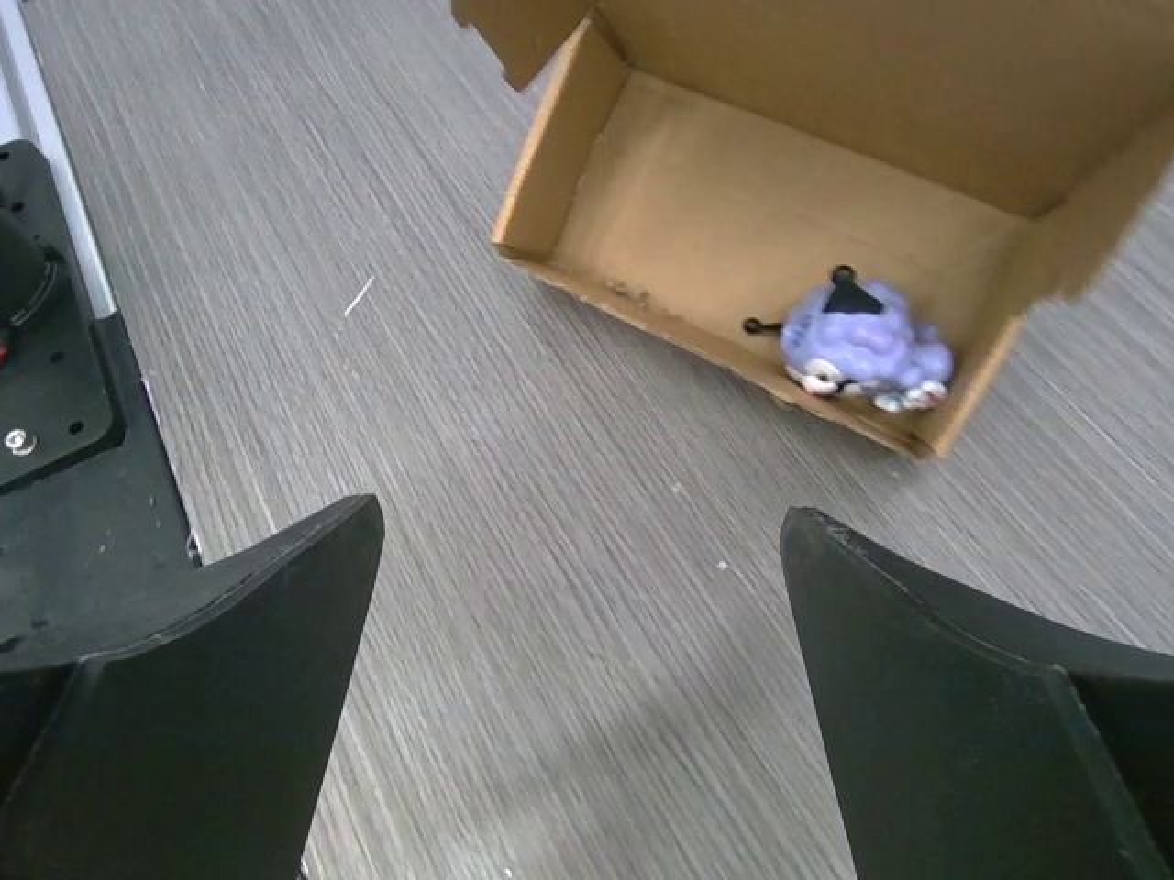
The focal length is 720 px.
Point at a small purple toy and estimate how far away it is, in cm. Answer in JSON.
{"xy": [863, 341], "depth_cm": 23.6}
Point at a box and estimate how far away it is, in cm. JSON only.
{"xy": [734, 184], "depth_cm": 29.3}
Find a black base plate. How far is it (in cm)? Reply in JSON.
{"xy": [46, 367], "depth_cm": 30.6}
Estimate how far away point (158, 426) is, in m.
0.303
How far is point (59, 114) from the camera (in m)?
0.390
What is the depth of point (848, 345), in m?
0.238
